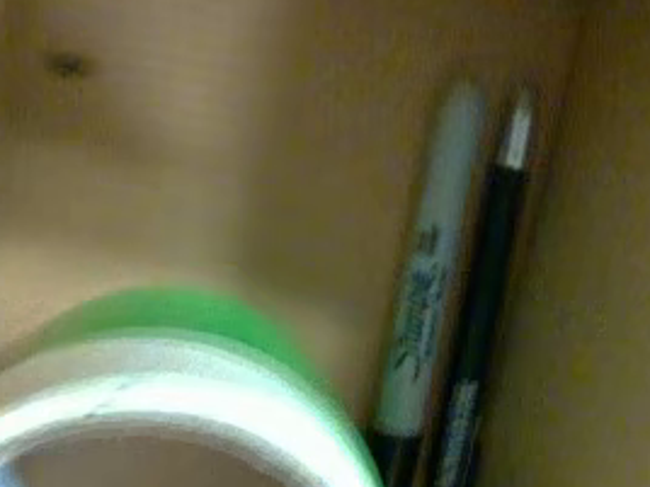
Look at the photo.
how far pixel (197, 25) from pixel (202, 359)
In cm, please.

It's about 8 cm.

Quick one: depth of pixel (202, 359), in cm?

13 cm, roughly.

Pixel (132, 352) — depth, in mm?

The depth is 130 mm.

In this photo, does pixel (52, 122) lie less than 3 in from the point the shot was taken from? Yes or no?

No.

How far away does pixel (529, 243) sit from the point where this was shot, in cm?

Approximately 20 cm.

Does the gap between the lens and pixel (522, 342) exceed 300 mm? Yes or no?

No.

